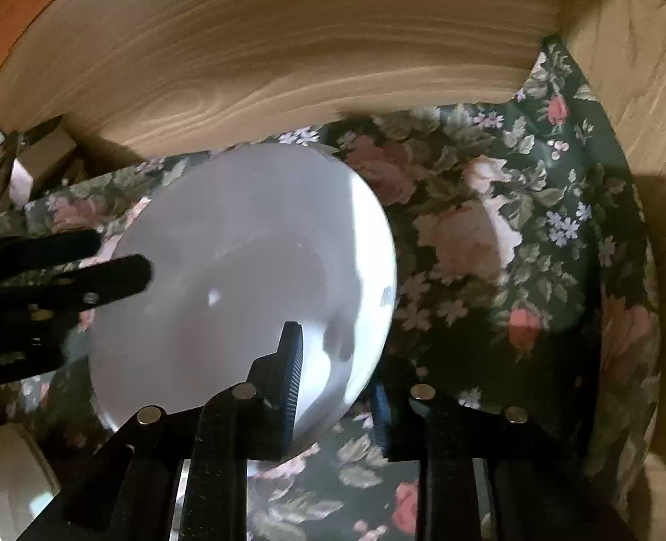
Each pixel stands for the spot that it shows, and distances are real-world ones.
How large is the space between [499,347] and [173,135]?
30.2 cm

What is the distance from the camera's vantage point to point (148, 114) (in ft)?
0.73

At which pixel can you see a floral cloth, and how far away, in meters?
[512,236], 0.144 meters

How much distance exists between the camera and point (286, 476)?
0.12 metres

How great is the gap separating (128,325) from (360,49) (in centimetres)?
23.4

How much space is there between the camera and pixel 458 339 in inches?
5.05

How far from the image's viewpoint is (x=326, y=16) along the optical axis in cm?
16.0

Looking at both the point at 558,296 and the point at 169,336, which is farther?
the point at 169,336

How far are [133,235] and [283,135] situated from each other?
0.14 meters

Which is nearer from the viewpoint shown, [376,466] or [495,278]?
[376,466]

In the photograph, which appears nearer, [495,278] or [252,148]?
[495,278]

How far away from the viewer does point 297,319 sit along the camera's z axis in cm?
15.1

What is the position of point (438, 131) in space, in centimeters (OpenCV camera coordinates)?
(7.6, -9.9, 19.9)

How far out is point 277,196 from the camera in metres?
0.17

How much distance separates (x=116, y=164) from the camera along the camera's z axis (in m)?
0.27

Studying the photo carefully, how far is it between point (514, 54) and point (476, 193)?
0.13 m

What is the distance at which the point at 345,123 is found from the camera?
0.23 m

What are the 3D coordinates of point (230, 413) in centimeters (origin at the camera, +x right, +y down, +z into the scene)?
(-2.5, 3.6, 6.9)
